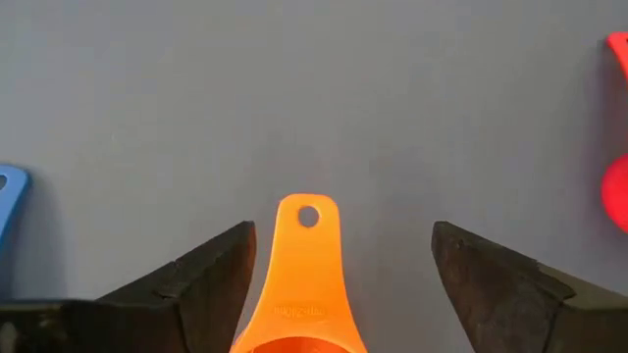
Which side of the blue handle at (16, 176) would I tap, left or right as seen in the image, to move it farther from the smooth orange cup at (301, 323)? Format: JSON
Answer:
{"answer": "right"}
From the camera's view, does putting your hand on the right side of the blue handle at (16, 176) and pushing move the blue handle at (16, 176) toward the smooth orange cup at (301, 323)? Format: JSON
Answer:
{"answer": "no"}
